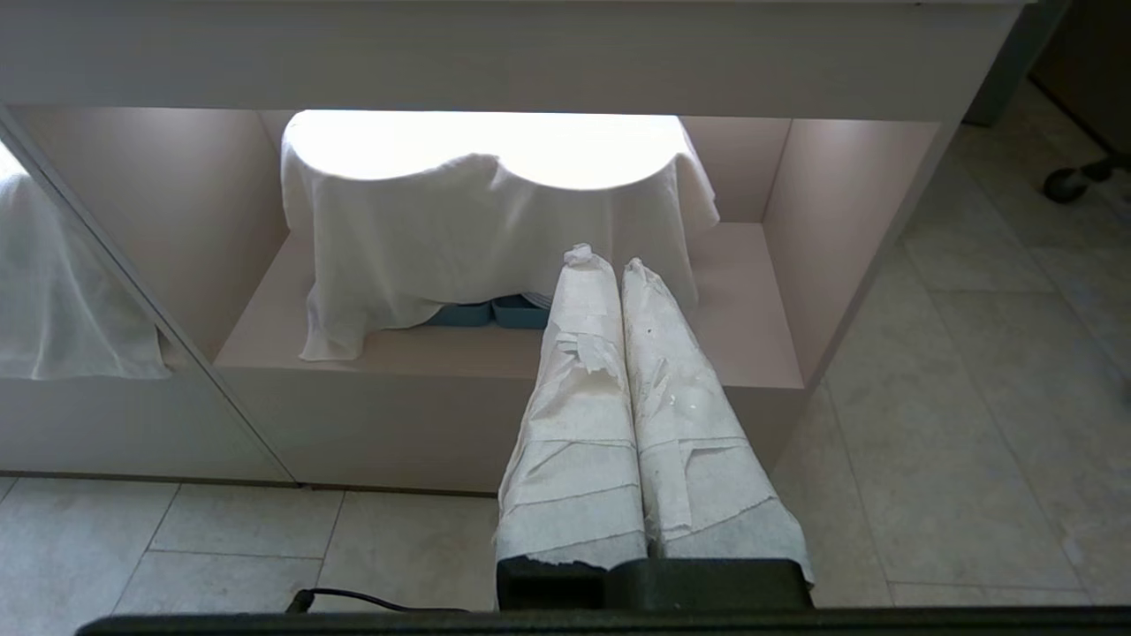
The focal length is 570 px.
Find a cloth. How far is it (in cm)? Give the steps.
Location: (442, 201)
Edges: (309, 237), (712, 190)
Apparent size = √((712 - 309)² + (237 - 190)²) = 406 px
Real size ≈ 51.9 cm
Distance from the camera = focal length × real size / apparent size = 570 × 51.9 / 406 = 72.9 cm
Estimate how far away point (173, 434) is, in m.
0.947
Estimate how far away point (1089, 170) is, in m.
1.643
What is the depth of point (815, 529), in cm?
104.4
